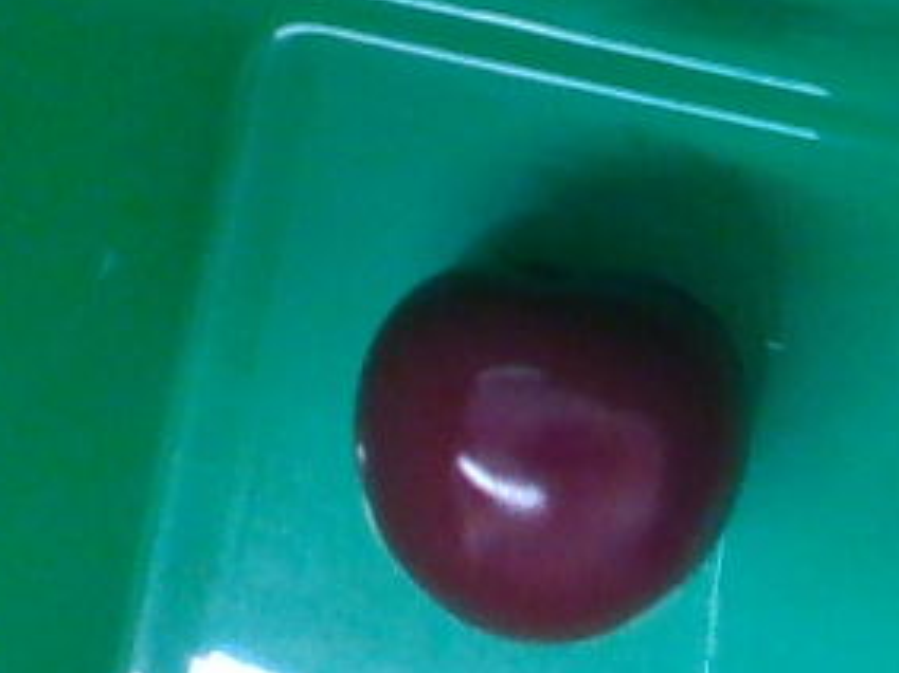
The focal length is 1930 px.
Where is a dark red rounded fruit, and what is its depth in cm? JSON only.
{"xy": [551, 420], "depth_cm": 25.1}
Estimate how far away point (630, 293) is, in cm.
26.6
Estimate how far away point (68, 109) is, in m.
0.249
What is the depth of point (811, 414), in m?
0.293
